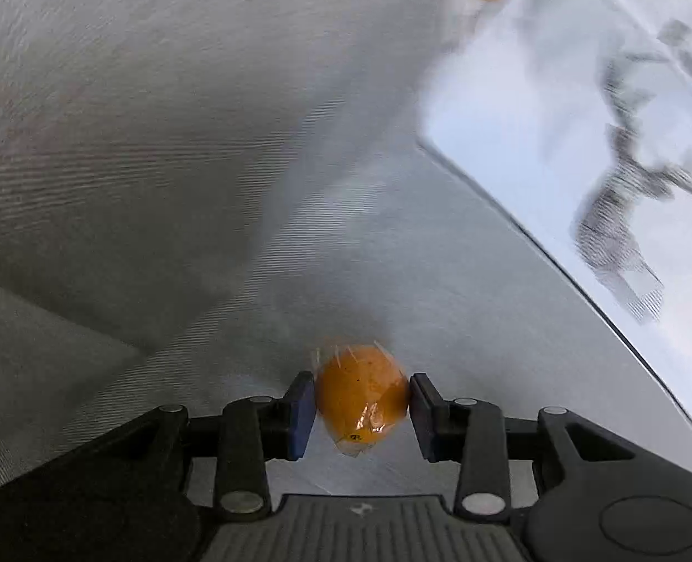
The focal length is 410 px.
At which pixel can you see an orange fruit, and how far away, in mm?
(361,392), 138 mm

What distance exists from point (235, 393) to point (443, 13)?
0.204 m

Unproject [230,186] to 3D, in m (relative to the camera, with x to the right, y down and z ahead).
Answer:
(-0.036, -0.029, 0.122)

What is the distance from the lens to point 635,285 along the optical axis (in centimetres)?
29.0

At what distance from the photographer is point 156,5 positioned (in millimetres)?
67

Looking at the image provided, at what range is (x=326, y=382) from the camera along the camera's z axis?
0.144 m

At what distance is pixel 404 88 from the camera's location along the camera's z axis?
0.193 meters

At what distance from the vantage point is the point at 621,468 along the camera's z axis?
58mm

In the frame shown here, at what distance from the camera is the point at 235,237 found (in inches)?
6.23

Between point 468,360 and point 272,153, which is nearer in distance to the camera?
point 272,153

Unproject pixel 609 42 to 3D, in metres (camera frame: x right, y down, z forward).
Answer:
(0.211, -0.196, 0.241)

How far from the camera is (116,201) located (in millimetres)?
81

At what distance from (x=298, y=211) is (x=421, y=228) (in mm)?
78

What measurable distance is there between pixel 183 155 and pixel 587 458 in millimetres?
117

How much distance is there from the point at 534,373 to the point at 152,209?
0.235m

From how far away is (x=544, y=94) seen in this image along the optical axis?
28.7 centimetres

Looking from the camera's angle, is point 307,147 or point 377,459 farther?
point 377,459
